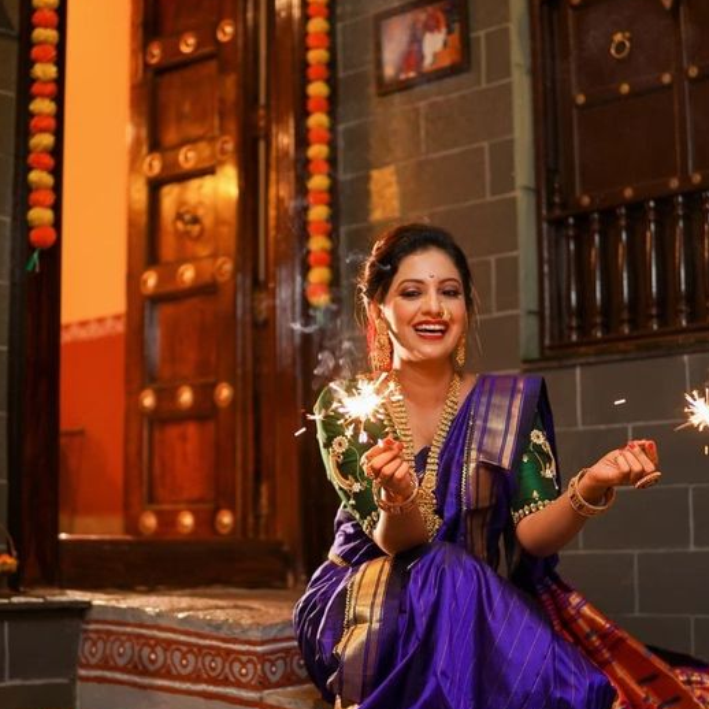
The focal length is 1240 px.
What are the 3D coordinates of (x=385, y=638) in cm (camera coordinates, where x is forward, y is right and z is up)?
(245, 6, -56)

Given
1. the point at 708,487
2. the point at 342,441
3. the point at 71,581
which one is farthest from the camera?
the point at 71,581

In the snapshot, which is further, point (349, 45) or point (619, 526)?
point (349, 45)

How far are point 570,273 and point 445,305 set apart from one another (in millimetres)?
1700

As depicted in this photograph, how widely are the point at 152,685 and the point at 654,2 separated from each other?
273cm

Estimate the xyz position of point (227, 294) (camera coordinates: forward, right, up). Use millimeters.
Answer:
(5097, -520, 244)

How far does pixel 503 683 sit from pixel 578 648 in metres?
0.43

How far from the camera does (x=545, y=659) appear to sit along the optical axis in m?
2.40

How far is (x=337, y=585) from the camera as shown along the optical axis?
8.72ft

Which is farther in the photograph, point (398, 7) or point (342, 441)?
point (398, 7)

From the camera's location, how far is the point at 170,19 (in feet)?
18.2

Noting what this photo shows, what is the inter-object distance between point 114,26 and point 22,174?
8.33 feet

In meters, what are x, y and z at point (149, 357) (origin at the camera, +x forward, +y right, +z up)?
(5.38, -0.89, -0.01)

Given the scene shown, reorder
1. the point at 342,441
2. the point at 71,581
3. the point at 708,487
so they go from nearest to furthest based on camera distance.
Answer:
1. the point at 342,441
2. the point at 708,487
3. the point at 71,581

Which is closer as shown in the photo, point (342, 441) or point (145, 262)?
point (342, 441)

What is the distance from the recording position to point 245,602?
151 inches

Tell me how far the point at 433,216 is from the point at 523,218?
40cm

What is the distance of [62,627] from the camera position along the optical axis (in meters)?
3.68

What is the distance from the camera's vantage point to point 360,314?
10.2 ft

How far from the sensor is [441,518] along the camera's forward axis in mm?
2603

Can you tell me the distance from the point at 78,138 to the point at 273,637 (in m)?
4.18

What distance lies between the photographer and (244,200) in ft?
16.7

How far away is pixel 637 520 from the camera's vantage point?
13.1ft
